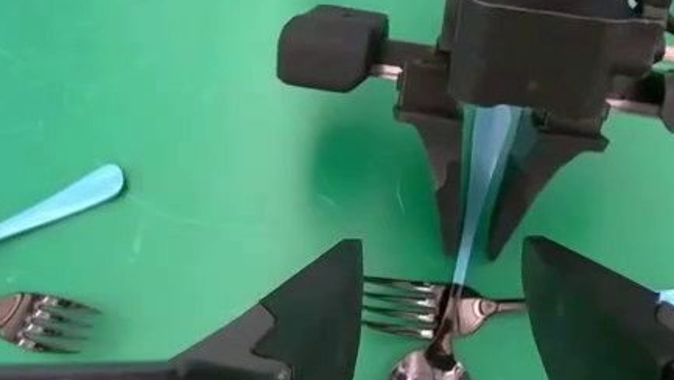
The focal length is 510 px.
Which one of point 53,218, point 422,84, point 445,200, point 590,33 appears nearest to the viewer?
point 590,33

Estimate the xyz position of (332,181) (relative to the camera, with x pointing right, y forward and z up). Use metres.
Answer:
(-0.002, 0.265, 0.005)

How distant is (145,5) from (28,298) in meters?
0.177

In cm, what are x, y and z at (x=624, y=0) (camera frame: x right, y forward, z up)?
(8.7, 14.2, 5.7)

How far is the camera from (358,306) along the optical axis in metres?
0.101

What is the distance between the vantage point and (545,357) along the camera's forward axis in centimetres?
8.7

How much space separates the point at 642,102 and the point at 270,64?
0.198 m

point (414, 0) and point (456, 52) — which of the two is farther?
point (414, 0)

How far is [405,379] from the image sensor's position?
0.208m

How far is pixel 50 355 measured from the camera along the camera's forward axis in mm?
227

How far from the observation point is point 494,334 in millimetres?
229

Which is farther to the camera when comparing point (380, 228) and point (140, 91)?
point (140, 91)

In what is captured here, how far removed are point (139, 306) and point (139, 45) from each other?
0.151 meters

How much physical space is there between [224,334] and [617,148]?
27.6 cm

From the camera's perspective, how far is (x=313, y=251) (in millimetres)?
249

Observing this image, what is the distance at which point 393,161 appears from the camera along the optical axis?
271 millimetres

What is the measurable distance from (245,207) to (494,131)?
13.2cm

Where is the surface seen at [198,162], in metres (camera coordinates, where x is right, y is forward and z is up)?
(-0.070, 0.269, 0.014)

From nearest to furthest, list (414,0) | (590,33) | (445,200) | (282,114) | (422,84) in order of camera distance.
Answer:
(590,33) → (422,84) → (445,200) → (282,114) → (414,0)

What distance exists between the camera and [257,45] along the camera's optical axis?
0.303 m

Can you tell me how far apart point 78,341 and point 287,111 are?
14.6 cm

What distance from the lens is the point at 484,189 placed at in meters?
0.251

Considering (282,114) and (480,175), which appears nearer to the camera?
(480,175)
